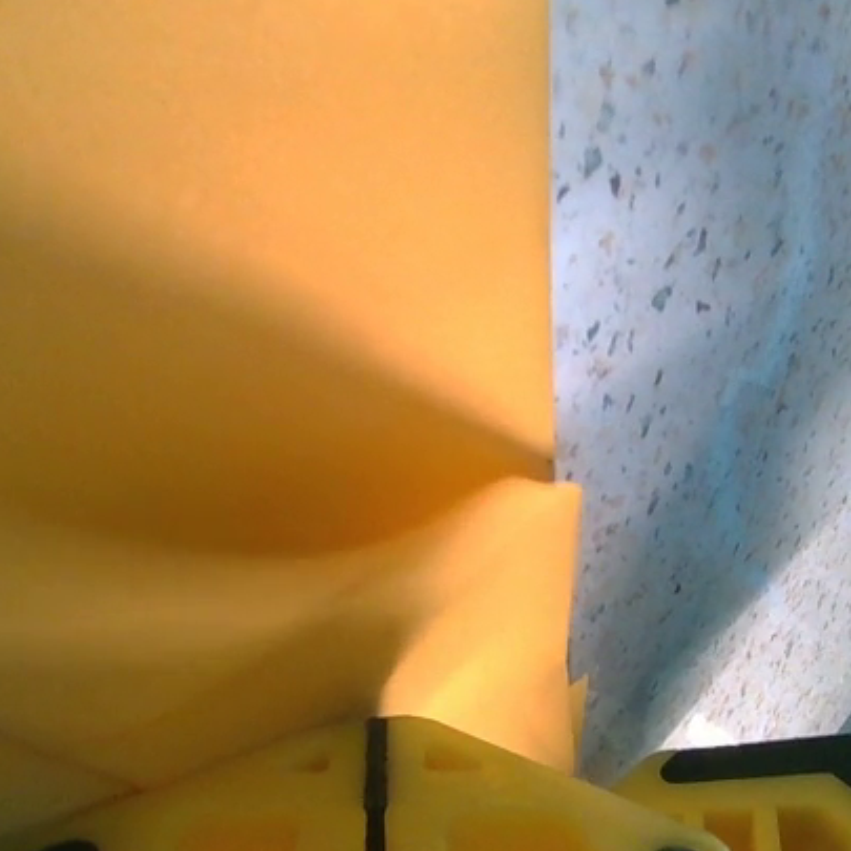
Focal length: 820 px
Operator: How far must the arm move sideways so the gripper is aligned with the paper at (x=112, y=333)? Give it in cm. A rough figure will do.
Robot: left by 2
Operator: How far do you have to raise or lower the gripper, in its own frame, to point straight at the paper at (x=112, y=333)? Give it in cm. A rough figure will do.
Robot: up by 5
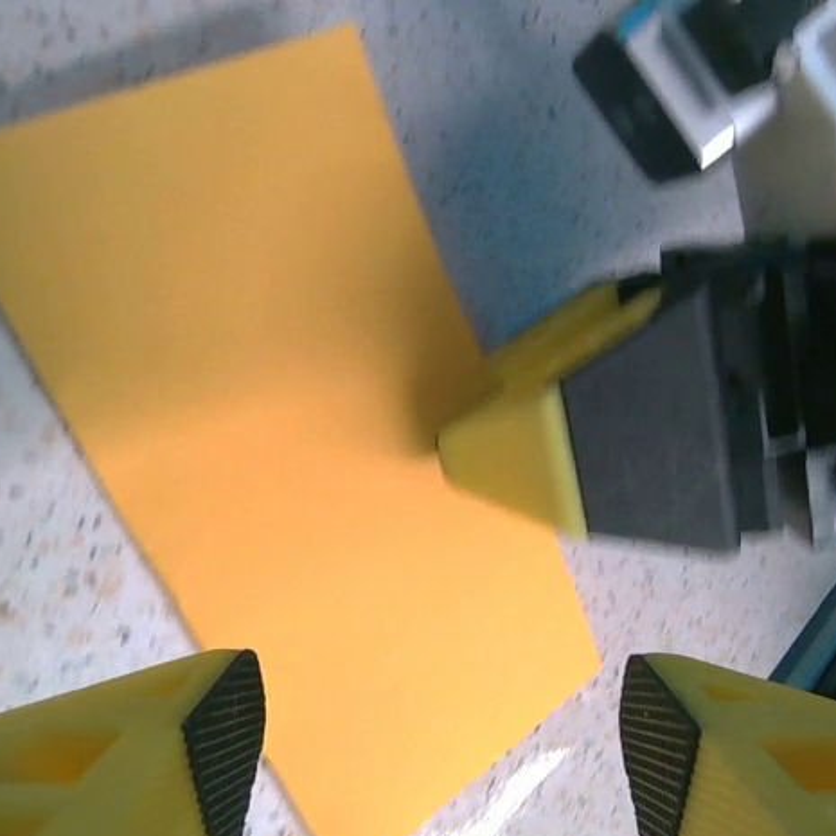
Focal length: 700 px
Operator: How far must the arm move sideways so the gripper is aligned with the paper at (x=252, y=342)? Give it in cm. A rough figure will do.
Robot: left by 5
